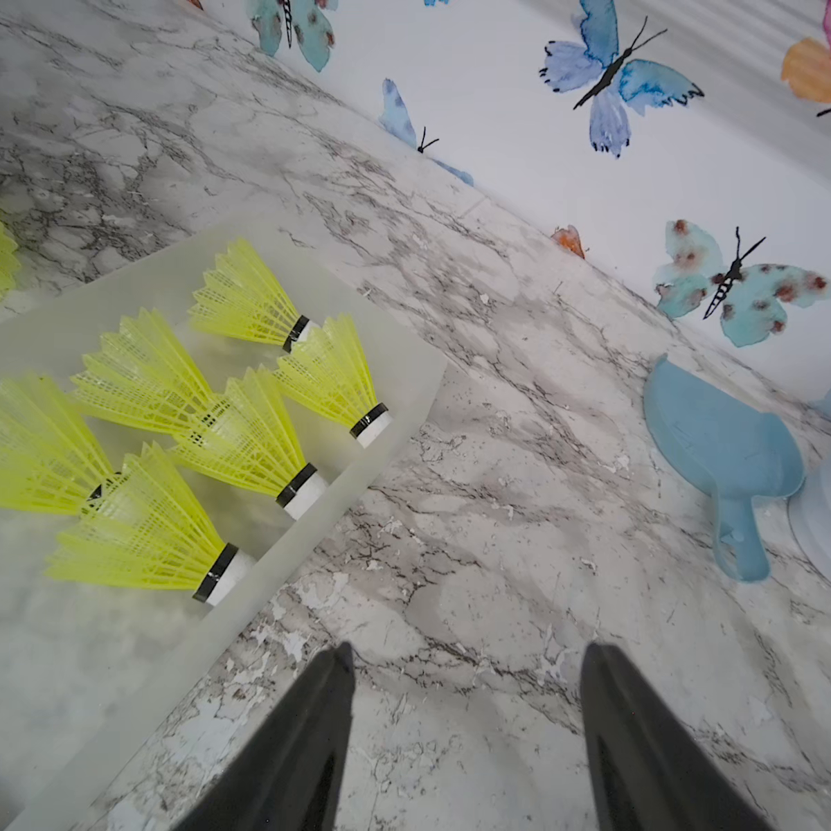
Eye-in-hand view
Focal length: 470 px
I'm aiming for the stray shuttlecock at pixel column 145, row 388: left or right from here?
left
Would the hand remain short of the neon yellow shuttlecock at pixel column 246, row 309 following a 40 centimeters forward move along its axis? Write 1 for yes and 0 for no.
0
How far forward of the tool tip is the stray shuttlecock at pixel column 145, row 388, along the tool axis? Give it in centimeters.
~14.1 centimeters
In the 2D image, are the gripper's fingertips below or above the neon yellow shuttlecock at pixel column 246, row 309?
below
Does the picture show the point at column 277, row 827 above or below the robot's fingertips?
below
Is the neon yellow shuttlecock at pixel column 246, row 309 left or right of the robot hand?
left
